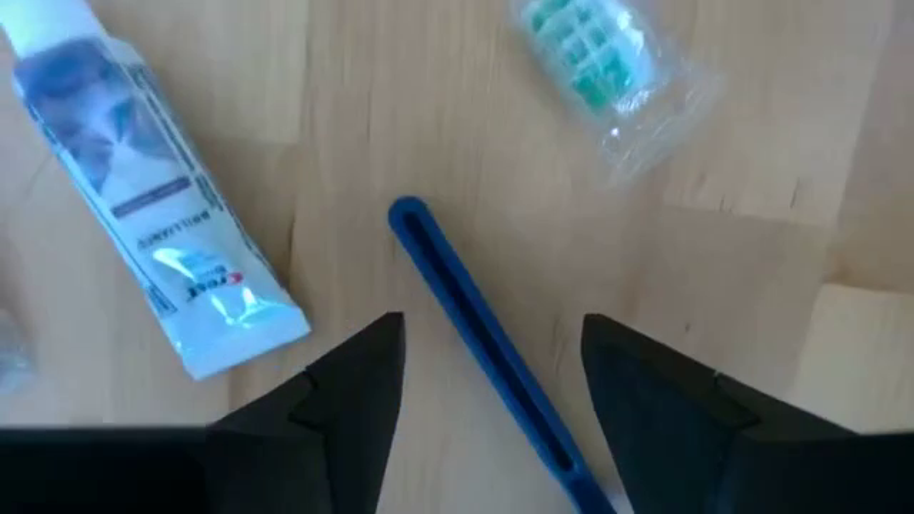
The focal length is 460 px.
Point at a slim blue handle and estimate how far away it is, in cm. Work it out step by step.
Location: (464, 309)
Endpoints: (483, 370), (516, 350)
Size in the image = √((516 - 483)² + (370 - 350)²) = 39 px
Real size ≈ 1.0 cm
Depth = focal length × real size / size in the image = 460 × 1.0 / 39 = 11.8 cm
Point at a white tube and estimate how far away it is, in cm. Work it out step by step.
Location: (143, 186)
Endpoints: (90, 206), (189, 146)
Size in the image = √((189 - 90)² + (206 - 146)²) = 116 px
Real size ≈ 2.6 cm
Depth = focal length × real size / size in the image = 460 × 2.6 / 116 = 10.3 cm
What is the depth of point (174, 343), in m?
0.119
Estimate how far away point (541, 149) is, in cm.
11.6
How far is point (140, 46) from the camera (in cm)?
11.3
